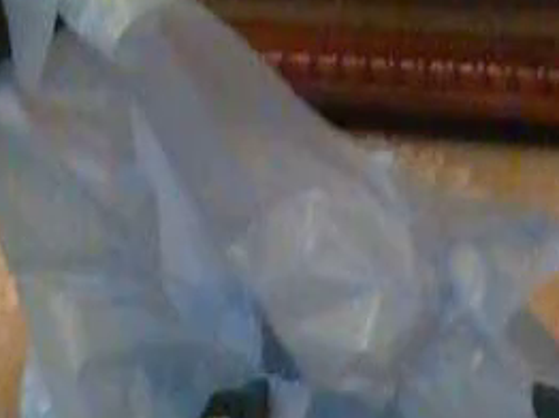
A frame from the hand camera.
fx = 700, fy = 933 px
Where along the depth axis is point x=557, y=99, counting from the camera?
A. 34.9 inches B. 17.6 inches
A
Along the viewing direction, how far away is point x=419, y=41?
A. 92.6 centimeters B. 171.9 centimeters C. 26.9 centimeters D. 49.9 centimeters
A
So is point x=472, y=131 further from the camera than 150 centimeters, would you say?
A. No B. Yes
A
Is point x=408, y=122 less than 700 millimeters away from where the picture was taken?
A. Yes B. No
B
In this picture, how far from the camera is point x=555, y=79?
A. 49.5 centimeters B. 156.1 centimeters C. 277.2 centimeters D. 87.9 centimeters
D
